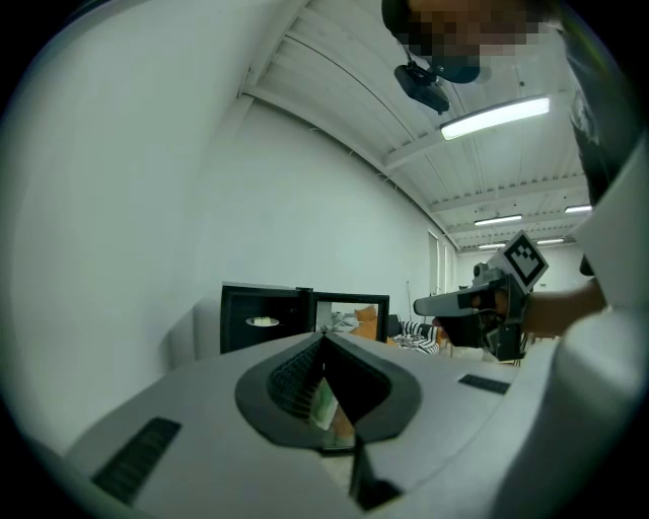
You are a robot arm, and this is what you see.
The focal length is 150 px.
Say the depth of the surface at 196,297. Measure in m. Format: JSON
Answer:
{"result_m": 0.78}
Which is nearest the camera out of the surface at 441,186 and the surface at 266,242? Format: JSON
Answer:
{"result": "surface at 266,242"}
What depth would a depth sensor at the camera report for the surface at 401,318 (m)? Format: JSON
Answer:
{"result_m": 2.15}
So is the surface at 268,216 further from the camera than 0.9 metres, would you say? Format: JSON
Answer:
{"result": true}
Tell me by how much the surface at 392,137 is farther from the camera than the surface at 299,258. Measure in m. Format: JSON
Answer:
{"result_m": 0.31}
